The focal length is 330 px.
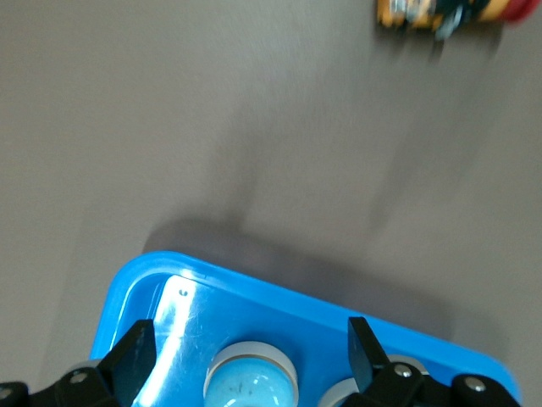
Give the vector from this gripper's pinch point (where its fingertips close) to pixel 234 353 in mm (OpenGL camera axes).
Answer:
(-14, -35, -46)

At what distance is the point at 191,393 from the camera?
0.771 ft

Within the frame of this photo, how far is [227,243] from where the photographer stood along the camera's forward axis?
220 mm

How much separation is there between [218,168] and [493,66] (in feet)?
0.596

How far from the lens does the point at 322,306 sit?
194mm

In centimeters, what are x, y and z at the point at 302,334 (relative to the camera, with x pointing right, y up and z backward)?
(2.1, -9.1, -22.9)

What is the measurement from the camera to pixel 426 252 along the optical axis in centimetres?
22.0

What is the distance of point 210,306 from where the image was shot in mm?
224

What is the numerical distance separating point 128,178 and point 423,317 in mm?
222

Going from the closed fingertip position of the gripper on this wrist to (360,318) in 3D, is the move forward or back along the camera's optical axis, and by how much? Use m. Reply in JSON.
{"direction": "back", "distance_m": 0.019}

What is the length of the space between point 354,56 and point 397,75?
29mm

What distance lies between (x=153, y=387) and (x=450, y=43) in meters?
0.299

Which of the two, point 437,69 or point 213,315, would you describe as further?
point 213,315

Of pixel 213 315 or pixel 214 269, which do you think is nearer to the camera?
pixel 214 269

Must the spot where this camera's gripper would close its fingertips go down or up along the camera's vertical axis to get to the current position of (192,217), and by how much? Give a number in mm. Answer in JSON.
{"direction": "up", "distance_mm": 51}

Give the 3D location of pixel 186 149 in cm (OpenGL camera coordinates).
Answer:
(-5.6, 3.6, -21.1)

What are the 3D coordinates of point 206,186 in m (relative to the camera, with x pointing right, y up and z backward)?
(-0.044, 0.012, -0.214)

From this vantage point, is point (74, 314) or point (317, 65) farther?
point (74, 314)

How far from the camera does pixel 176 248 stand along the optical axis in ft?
0.726

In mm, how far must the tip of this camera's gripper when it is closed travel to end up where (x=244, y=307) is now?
63

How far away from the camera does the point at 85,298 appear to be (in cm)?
22.7

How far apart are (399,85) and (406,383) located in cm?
16.9

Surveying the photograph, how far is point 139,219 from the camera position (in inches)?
8.59

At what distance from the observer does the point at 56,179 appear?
0.704 ft

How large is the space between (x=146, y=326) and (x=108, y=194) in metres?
0.110
